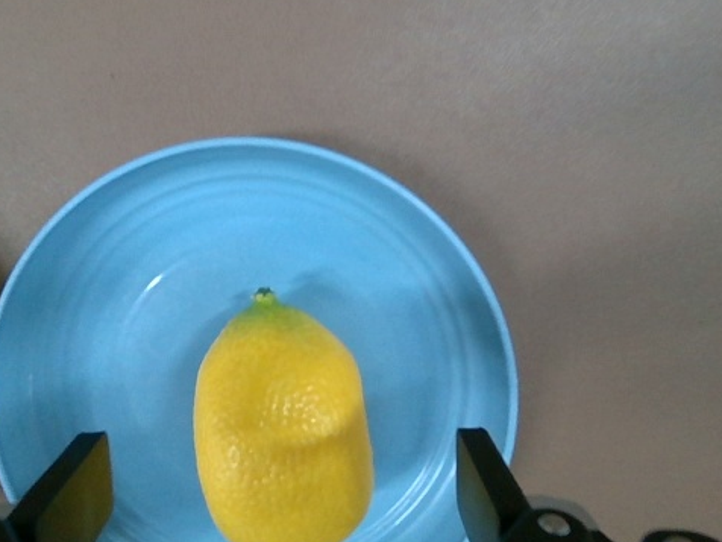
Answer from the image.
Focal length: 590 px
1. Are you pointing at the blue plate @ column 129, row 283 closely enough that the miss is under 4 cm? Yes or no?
No
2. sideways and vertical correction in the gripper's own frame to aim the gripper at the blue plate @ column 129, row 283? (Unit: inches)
Left by 2.4 in, up by 1.2 in
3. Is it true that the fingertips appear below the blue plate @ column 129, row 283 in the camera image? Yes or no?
Yes
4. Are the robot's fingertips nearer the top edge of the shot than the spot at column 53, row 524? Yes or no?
Yes
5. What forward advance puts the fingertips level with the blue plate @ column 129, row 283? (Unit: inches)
2.5 in
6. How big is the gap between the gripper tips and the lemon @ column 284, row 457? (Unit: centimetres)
1.4 cm
